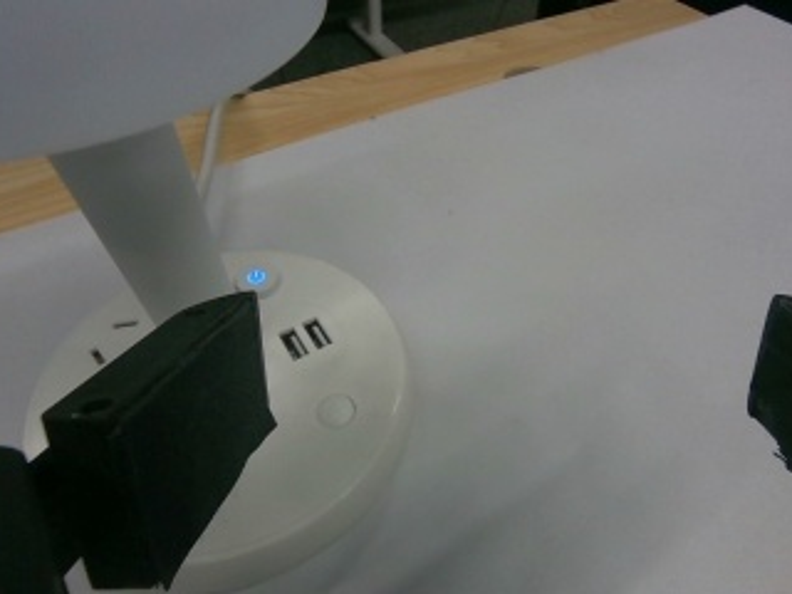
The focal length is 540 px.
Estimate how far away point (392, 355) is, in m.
0.185
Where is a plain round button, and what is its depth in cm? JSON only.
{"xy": [335, 412], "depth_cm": 17.0}
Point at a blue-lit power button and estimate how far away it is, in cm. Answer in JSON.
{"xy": [258, 278], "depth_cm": 19.9}
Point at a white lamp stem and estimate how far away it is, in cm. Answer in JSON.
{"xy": [127, 176], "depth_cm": 10.6}
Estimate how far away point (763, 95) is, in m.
0.384
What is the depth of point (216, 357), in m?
0.076
